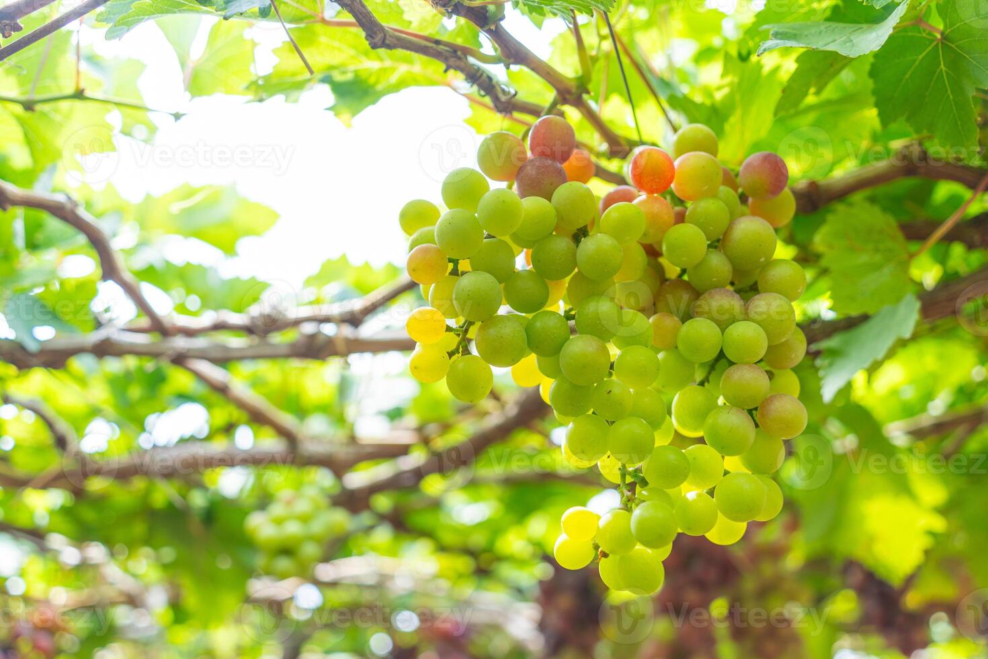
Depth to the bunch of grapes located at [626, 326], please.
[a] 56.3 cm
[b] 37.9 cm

b

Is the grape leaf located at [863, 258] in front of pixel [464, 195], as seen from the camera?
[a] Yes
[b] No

b

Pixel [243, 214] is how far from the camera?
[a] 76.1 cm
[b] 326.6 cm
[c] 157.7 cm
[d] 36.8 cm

a

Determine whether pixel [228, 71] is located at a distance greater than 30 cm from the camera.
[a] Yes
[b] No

a

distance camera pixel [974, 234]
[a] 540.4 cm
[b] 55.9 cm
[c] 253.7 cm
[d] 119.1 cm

b

